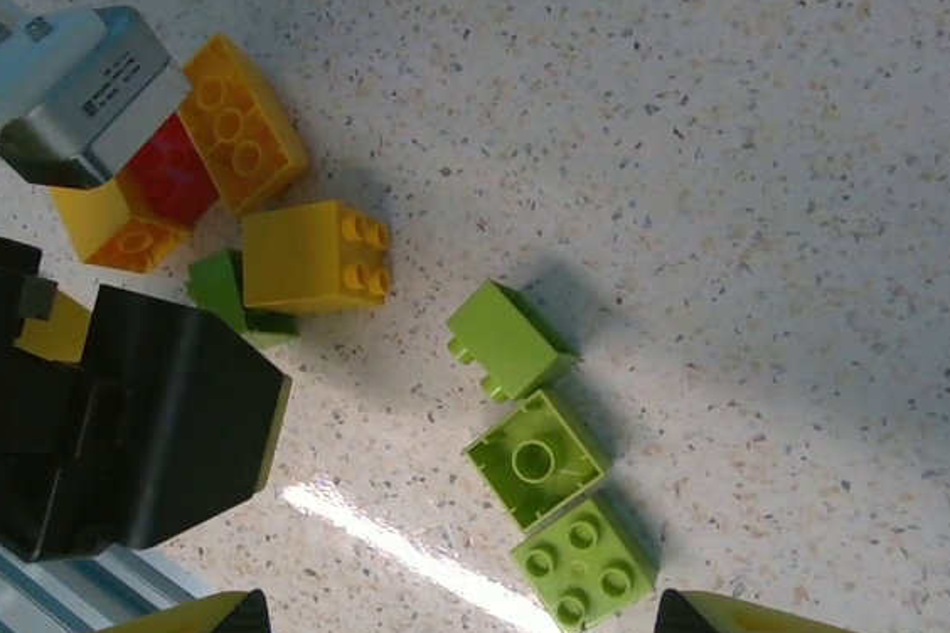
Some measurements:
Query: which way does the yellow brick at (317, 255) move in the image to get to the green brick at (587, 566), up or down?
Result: Down.
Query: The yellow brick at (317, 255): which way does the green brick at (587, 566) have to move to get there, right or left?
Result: Left.
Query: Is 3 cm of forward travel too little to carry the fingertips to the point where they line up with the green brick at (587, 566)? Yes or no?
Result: Yes.
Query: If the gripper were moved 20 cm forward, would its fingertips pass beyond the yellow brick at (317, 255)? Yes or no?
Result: Yes.
